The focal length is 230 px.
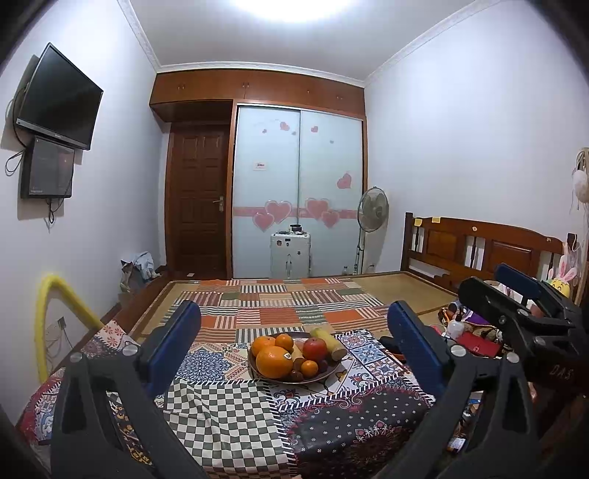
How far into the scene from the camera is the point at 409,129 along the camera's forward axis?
5.650 feet

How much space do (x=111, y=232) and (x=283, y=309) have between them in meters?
1.570

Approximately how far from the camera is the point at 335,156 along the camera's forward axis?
95.88 inches

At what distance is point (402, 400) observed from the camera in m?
0.294

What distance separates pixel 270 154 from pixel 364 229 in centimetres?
124.1

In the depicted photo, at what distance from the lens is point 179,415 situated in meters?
0.240

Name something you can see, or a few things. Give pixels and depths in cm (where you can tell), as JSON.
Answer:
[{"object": "yellow fruit", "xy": [328, 343], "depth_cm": 42.9}, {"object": "wooden headboard", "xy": [479, 247], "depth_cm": 110.2}, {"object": "sticker", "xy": [287, 356], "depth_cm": 36.9}, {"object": "patchwork cloth", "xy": [221, 413], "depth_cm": 27.5}, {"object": "striped patchwork blanket", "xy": [291, 306], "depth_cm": 116.8}, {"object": "yellow foam tube", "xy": [41, 313]}]

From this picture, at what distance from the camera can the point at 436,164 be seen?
4.768 ft

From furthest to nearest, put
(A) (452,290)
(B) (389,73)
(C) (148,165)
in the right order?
(C) (148,165) → (B) (389,73) → (A) (452,290)

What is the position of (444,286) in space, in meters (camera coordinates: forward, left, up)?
(1.364, -1.087, -0.354)

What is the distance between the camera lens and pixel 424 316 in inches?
39.03

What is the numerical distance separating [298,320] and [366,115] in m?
2.516

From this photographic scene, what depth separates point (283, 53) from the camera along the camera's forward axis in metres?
1.851

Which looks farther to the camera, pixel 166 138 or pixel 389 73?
pixel 166 138

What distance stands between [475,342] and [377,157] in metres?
2.125

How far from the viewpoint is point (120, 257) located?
5.205ft

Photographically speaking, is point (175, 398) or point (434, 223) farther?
point (434, 223)

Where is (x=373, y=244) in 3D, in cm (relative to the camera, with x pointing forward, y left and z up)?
(238.9, -86.3, -7.6)
